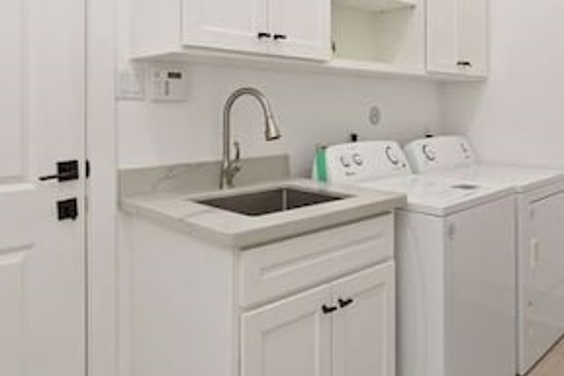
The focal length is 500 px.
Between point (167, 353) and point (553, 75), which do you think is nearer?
point (167, 353)

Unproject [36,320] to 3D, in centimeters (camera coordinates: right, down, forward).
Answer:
(-76, 39, 158)

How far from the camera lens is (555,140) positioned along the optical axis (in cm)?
280

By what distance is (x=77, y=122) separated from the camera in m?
1.60

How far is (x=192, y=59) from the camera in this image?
175 cm

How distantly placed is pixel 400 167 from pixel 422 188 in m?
0.45

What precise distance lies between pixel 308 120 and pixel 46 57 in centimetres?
122

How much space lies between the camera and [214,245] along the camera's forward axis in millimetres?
1376

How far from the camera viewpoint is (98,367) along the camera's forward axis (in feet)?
5.71

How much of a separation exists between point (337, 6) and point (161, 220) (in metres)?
1.61

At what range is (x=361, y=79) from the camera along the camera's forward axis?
8.59ft

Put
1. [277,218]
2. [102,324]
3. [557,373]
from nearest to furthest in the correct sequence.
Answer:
[277,218], [102,324], [557,373]

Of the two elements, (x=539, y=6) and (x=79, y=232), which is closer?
(x=79, y=232)

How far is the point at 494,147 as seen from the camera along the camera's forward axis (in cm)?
304

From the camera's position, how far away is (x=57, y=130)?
5.11 feet

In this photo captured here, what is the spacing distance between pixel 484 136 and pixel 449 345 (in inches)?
63.6

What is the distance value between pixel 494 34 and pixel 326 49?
158cm

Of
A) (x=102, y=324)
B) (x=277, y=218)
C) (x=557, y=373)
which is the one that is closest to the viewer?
(x=277, y=218)

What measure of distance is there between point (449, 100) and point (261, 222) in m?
2.24

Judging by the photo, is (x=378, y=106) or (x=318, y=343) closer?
(x=318, y=343)

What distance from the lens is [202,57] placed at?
1.66m

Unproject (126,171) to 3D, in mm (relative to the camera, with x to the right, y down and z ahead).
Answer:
(-541, -67, 1722)

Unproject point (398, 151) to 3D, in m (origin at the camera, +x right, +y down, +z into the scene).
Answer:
(0.59, -0.20, 2.57)
